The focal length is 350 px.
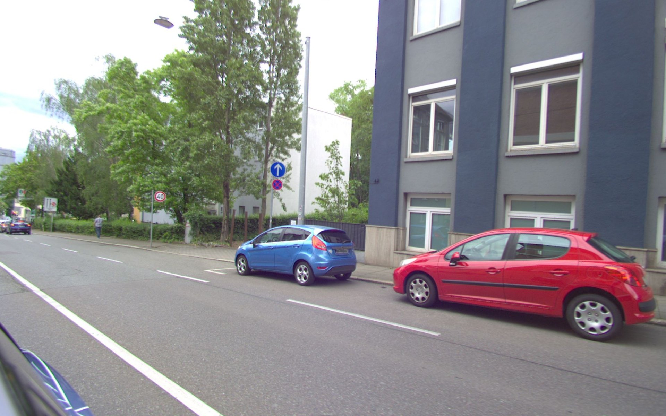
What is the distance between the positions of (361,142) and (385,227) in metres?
34.3

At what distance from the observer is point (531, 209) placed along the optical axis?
8.95 m

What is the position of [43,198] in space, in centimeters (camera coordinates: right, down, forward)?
(-3902, -117, 4751)

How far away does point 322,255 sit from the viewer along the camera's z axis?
8.10 m

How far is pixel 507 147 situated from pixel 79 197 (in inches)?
1939

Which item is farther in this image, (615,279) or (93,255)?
(93,255)

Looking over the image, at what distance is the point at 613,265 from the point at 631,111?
472 cm

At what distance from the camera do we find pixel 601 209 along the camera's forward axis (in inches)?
300

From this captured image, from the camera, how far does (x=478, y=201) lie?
9362 mm

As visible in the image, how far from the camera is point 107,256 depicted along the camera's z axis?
15.7 m

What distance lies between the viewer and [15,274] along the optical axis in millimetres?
9321

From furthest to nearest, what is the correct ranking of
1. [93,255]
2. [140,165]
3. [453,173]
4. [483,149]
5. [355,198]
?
[140,165] → [93,255] → [355,198] → [453,173] → [483,149]

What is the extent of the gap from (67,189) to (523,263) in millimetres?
51659

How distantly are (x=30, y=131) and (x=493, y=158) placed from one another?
215ft

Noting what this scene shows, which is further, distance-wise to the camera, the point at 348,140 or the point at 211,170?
the point at 348,140

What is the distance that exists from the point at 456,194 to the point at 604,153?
136 inches

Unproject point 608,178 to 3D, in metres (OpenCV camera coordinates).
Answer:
(6.13, -0.60, 7.54)

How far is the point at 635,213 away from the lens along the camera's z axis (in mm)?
7234

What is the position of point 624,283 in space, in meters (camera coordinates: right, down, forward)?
(3.80, 0.95, 4.42)

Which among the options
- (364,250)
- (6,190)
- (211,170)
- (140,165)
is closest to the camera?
(364,250)

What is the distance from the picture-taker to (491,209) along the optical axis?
30.0 ft

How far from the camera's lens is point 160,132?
23.7m

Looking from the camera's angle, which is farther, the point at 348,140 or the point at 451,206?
the point at 348,140
